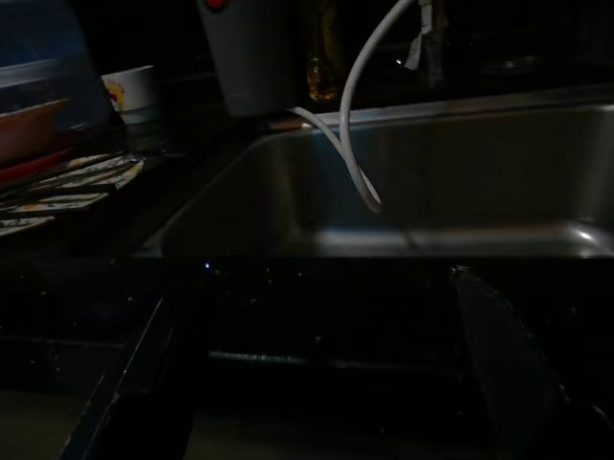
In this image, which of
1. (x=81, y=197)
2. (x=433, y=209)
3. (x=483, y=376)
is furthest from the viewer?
(x=433, y=209)

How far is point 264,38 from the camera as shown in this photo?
0.502 meters

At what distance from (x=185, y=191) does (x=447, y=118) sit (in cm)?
34.1

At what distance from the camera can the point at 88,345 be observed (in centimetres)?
15.7

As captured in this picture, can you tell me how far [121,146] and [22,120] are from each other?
10.9 cm

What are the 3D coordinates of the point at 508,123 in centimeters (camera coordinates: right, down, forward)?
(25.5, -12.4, 48.3)

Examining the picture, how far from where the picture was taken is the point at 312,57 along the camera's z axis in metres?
0.546

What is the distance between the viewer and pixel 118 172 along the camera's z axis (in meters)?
0.379

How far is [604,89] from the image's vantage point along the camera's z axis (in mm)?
457

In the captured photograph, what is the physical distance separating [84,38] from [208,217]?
460 millimetres

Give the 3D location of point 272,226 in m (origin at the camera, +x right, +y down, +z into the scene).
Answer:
(-0.048, 0.006, 0.565)

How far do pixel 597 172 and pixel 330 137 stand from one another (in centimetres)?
33.0

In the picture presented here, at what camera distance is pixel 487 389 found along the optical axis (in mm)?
86

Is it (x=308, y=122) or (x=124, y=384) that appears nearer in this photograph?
(x=124, y=384)

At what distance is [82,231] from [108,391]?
26.1 cm

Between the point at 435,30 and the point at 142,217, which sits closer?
the point at 142,217

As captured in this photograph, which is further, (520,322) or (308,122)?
(308,122)

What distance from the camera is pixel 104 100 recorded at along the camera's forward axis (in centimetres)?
67.0

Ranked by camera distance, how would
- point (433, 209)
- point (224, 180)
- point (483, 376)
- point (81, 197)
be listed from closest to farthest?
point (483, 376), point (81, 197), point (224, 180), point (433, 209)

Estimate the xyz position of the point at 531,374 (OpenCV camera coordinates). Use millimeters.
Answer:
(42, 28, 71)

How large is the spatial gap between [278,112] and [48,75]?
13.76 inches

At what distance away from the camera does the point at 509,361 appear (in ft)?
0.255

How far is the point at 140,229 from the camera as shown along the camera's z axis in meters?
0.340
